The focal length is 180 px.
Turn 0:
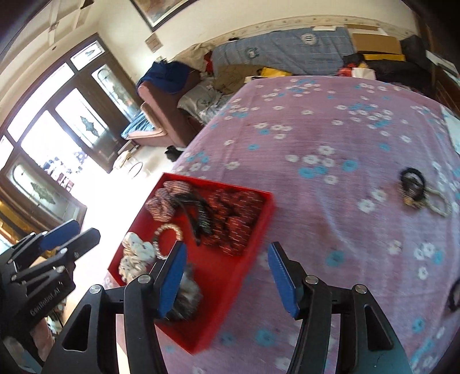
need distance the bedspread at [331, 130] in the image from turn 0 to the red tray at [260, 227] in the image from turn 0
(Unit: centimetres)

Around 25.4 cm, point to point.

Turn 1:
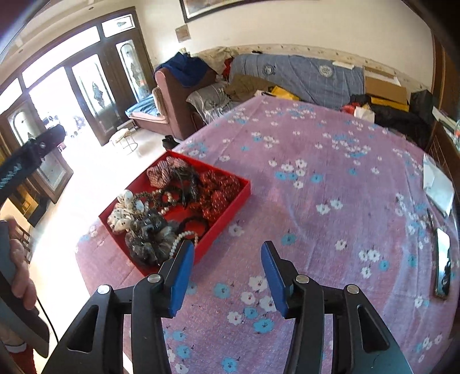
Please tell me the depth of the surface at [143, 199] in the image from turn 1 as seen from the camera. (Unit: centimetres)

Looks like 35.4 cm.

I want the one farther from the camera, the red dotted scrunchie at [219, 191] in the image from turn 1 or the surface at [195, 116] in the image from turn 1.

That would be the surface at [195, 116] in the image from turn 1.

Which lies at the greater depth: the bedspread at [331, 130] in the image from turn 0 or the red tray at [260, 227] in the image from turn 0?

The bedspread is deeper.

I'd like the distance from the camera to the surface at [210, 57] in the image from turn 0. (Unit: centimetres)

Roughly 149.4 cm.

